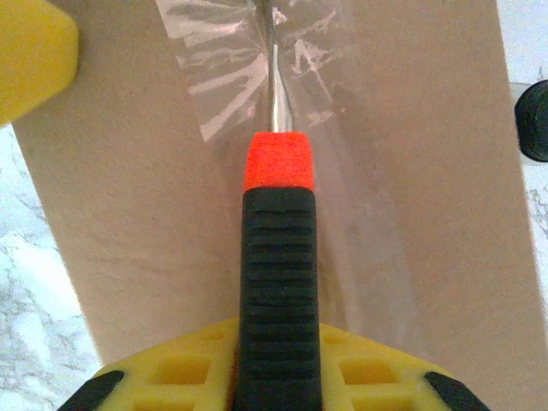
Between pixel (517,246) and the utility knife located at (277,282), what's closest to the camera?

the utility knife located at (277,282)

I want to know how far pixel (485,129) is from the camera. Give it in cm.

10 centimetres

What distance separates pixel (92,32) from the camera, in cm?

8 centimetres

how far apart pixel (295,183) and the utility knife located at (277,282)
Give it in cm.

2 centimetres

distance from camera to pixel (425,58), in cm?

9 centimetres

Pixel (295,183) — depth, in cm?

6 centimetres

